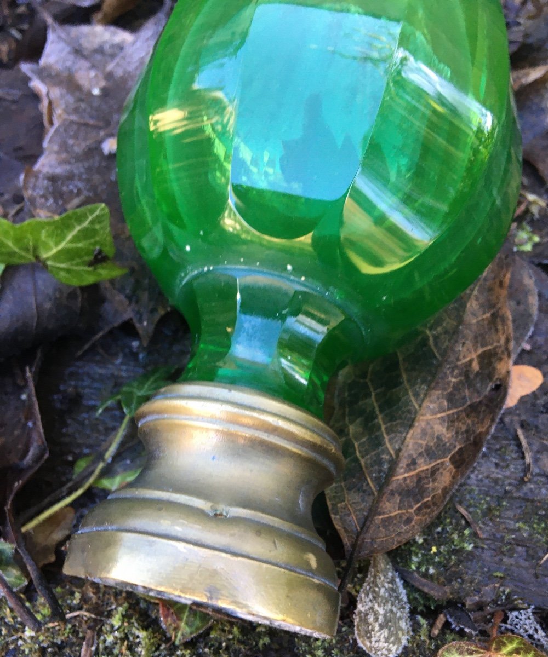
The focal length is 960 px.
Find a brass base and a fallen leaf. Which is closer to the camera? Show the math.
Brass base: pixel (222, 510), depth ≈ 21.1 cm
Fallen leaf: pixel (81, 137), depth ≈ 29.4 cm
Comparison: 21.1 < 29.4
Closer: brass base
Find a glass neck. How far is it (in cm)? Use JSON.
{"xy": [267, 335], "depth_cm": 23.8}
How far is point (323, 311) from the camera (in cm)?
23.8
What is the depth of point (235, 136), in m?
0.222
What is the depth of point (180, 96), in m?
0.230
